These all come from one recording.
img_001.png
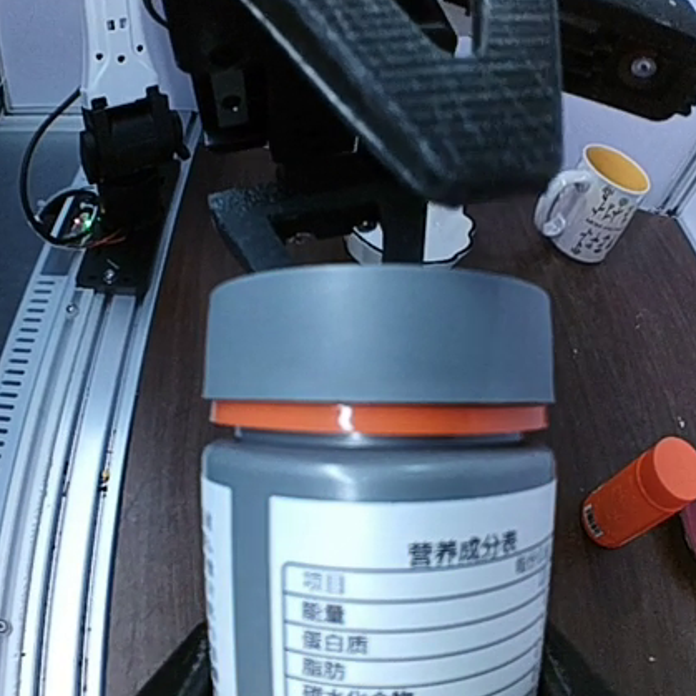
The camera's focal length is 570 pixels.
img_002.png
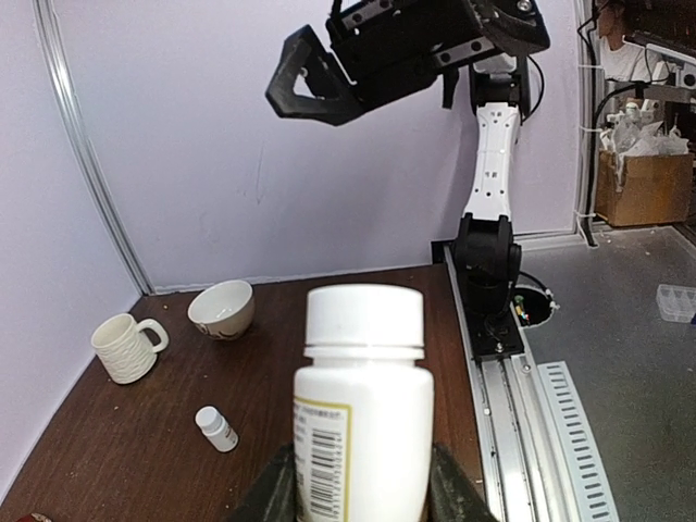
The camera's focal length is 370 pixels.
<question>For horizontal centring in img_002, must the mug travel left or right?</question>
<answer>Right</answer>
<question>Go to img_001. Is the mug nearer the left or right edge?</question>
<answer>Right</answer>
